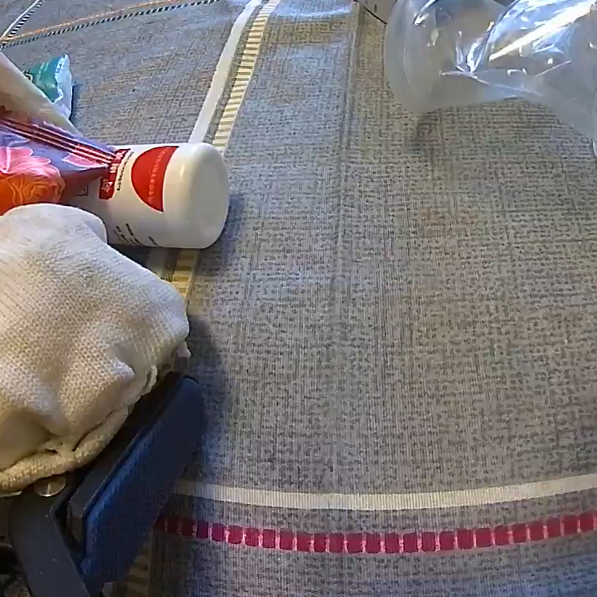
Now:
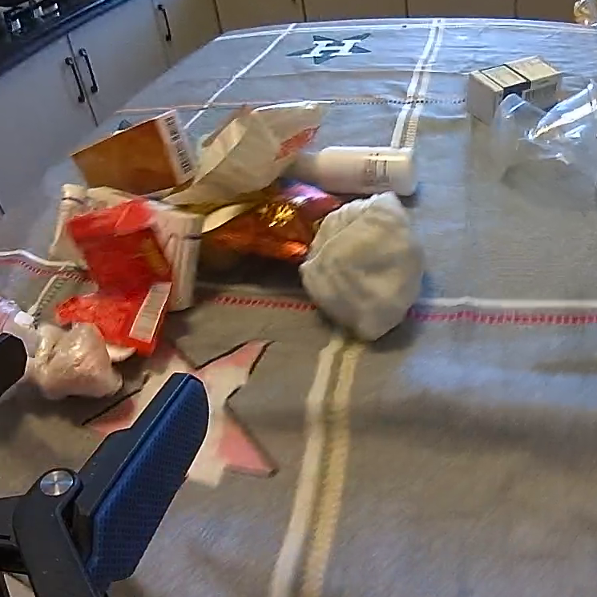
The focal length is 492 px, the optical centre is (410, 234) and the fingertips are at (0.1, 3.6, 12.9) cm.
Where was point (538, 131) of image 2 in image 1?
[493, 50]
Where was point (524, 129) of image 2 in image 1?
[455, 36]
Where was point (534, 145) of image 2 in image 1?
[473, 79]
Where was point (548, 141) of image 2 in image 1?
[502, 65]
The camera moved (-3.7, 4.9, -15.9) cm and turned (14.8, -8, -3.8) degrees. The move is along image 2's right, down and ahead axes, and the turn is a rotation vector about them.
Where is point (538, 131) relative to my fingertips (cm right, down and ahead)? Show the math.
Match in image 1: (493, 50)
Lens distortion: noticeable, but triangulation still works here
Without the rotation = (493, 50) rotated by (-14.8, 8, 3.8) degrees = (567, 189)
Disparity in y = 189 − 131 = 58 px
Pixels from centre = 189 − 234 = -45 px
Depth = (focal length × move down − pixels from centre × move ahead) / disparity = (492 × 4.9 − (-45) × (-15.9)) / 58 = (2410.8 − 715.5) / 58 = 1695.3 / 58 = 29.2 cm
Right of the camera ≈ 7.9 cm
Down from the camera ≈ -6.3 cm
From the fingertips = (right, down, depth) − fingertips = (7.9, -6.3, 29.2) − (0.1, 3.6, 12.9) = (7.8, -9.9, 16.3) cm
Would closing now pinch that exact spot? no
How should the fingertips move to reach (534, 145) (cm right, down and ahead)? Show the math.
Match in image 1: (473, 79)
Lens distortion: small
Without the rotation = (473, 79) rotated by (-14.8, 8, 3.8) degrees = (546, 215)
Disparity in y = 215 − 145 = 70 px
Pixels from centre = 215 − 234 = -19 px
Depth = (focal length × move down − pixels from centre × move ahead) / disparity = (492 × 4.9 − (-19) × (-15.9)) / 70 = (2410.8 − 302.1) / 70 = 2108.7 / 70 = 30.1 cm
Right of the camera ≈ 7.8 cm
Down from the camera ≈ -5.7 cm
From the fingertips = (right, down, depth) − fingertips = (7.8, -5.7, 30.1) − (0.1, 3.6, 12.9) = (7.7, -9.3, 17.2) cm
Would closing now pinch that exact spot? no
